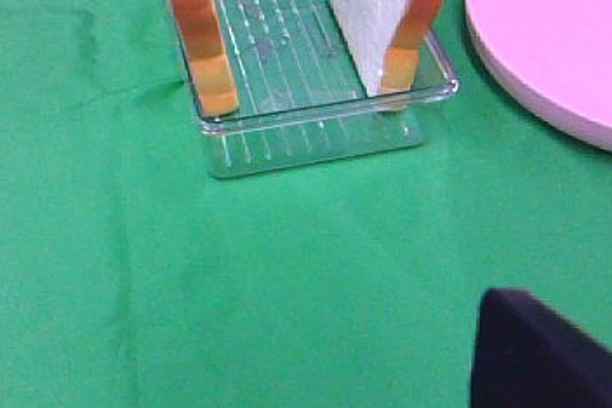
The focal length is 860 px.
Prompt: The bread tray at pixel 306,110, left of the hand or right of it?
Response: It's right for the bread tray at pixel 306,110.

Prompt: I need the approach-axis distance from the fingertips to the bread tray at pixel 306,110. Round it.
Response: 29cm in the pointing direction.

